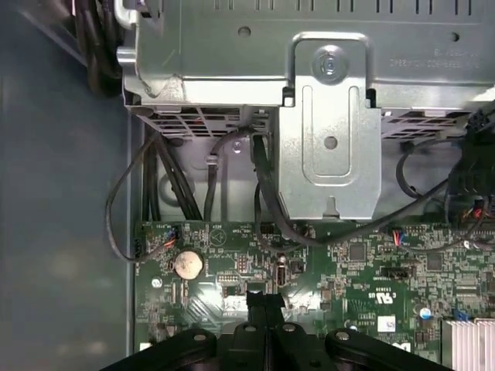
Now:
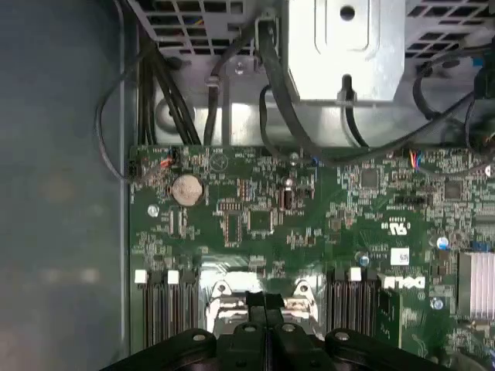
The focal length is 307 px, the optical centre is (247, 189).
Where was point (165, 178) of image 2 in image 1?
[168, 252]
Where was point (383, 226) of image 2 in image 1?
[370, 295]
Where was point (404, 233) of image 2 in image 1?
[390, 301]
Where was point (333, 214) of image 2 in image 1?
[324, 285]
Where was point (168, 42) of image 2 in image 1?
[171, 132]
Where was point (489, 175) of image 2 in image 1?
[468, 248]
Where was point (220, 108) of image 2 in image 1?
[219, 183]
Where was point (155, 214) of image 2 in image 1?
[159, 285]
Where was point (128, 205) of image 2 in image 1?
[133, 277]
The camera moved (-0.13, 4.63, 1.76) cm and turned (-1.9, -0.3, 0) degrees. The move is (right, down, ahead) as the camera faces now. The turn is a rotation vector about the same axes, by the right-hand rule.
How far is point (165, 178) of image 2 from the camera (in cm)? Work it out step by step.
Match in image 1: (168, 252)
Lens distortion: small
With the camera's turn undone = (168, 252) rotated by (1.9, 0.3, 0) degrees = (170, 241)
Parallax in y = 241 - 178 = 63 px
Pixels from centre = 241 - 189 = 52 px
Depth = (focal length * move down - pixels from centre * move ahead) / parallax = (307 * 4.63 - 52 * 1.76) / 63 = (1421.41 - 91.52) / 63 = 1329.89 / 63 = 21.1 cm
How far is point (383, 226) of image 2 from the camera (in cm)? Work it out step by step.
Match in image 1: (370, 295)
Lens distortion: small
With the camera's turn undone = (370, 295) rotated by (1.9, 0.3, 0) degrees = (371, 284)
Parallax in y = 284 - 226 = 58 px
Pixels from centre = 284 - 189 = 95 px
Depth = (focal length * move down - pixels from centre * move ahead) / parallax = (307 * 4.63 - 95 * 1.76) / 58 = (1421.41 - 167.2) / 58 = 1254.21 / 58 = 21.6 cm
